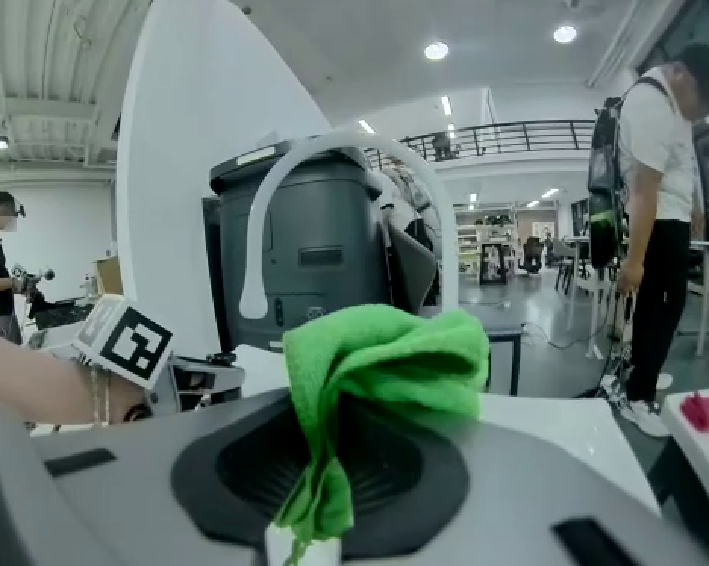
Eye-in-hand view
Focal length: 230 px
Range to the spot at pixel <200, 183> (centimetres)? 61.7
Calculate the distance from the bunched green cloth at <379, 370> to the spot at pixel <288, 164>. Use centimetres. 19.9
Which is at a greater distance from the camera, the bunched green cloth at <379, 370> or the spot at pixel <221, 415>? bunched green cloth at <379, 370>
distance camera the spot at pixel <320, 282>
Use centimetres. 62.6
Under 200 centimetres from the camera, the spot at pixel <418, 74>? No
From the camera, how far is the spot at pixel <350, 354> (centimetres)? 9.5
